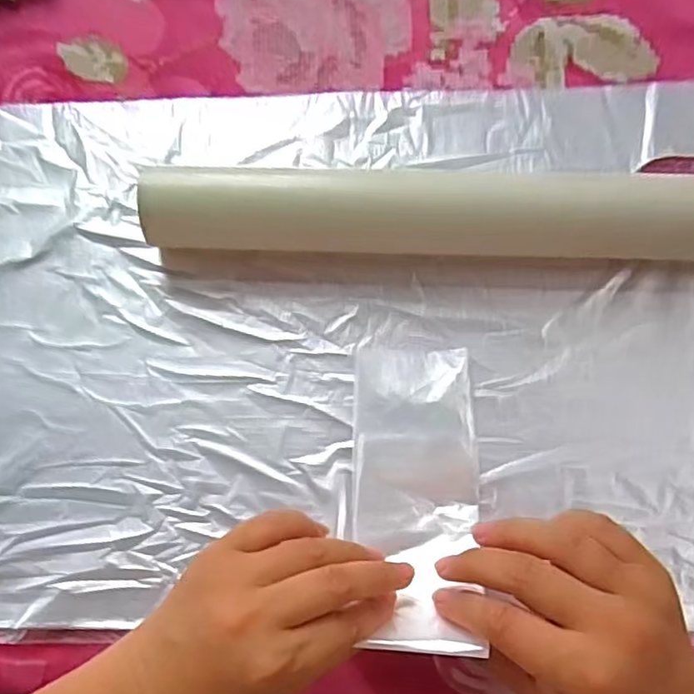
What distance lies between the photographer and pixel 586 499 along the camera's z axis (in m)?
0.315

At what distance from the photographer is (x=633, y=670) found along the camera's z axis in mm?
218

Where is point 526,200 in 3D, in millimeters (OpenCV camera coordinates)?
(94, -71, 367)

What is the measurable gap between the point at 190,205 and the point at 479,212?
0.153 m

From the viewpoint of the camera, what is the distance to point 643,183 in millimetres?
362

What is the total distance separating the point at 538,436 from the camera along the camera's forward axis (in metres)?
0.327

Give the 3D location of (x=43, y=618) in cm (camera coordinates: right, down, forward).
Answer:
(-15.6, 14.0, 29.2)

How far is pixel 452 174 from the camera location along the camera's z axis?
36.9cm

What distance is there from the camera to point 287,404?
0.332 meters

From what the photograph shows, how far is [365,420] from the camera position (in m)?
0.322

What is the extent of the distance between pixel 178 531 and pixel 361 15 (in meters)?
0.308

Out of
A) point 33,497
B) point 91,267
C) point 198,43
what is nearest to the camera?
point 33,497

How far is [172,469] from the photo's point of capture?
0.320 m

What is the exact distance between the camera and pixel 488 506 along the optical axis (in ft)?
1.026

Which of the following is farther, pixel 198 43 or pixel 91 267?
pixel 198 43

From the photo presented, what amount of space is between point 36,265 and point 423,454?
0.236 m

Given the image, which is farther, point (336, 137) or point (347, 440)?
point (336, 137)

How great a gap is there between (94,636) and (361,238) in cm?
25.2

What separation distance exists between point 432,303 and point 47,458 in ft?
0.726

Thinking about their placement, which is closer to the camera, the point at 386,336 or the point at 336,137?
the point at 386,336

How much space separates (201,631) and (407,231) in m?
0.232

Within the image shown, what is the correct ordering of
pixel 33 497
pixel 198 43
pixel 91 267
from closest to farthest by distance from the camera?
pixel 33 497 → pixel 91 267 → pixel 198 43

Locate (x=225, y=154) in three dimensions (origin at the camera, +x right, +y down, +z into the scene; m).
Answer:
(-0.070, -0.101, 0.381)
